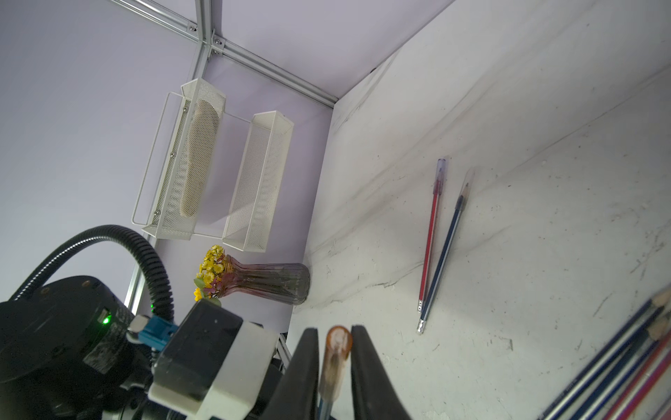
- front-most of the spot at (135, 292), the spot at (415, 117): the spot at (415, 117)
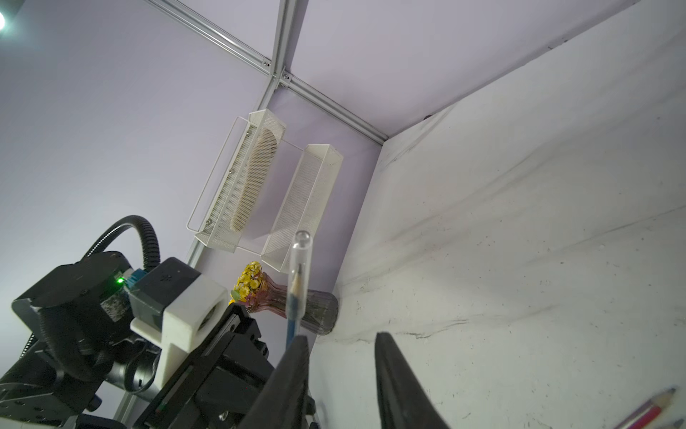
- front-most of the spot at (379, 259), the spot at (290, 156): the spot at (379, 259)
